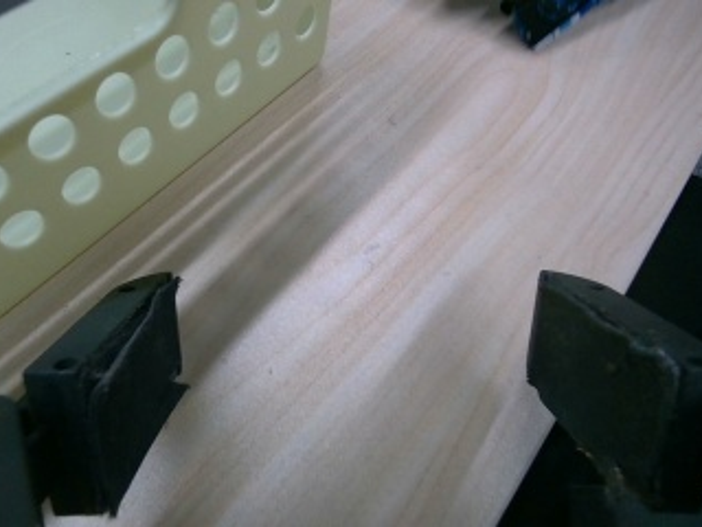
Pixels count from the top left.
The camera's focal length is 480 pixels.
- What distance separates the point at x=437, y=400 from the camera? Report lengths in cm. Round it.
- I'd estimate 11 cm.
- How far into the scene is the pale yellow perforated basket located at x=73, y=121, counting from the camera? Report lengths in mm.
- The pale yellow perforated basket located at x=73, y=121 sits about 89 mm away.
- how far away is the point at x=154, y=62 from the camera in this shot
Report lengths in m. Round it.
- The camera is 0.10 m from the point at x=154, y=62.
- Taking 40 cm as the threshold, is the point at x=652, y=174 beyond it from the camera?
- No
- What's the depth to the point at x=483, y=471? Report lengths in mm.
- Around 106 mm.
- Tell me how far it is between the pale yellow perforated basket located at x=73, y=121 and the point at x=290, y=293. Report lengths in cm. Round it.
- My estimate is 6 cm.
